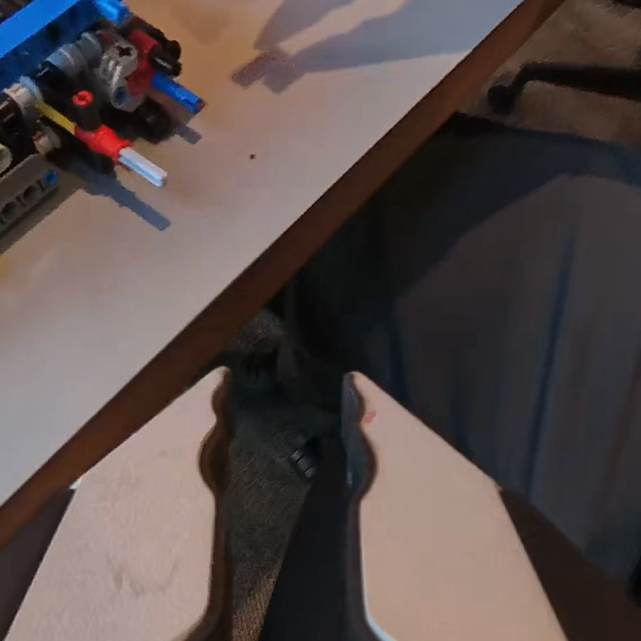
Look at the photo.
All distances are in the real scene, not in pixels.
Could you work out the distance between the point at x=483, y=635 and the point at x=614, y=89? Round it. 49 inches
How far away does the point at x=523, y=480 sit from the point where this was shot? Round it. 11 inches
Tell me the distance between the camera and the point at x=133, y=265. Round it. 7 inches
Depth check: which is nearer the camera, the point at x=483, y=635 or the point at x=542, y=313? the point at x=483, y=635
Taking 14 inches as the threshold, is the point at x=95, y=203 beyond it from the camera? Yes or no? no
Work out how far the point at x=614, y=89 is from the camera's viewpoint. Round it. 45 inches
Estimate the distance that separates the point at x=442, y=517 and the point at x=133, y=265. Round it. 5 inches
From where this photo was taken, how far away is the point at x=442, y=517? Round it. 3 inches
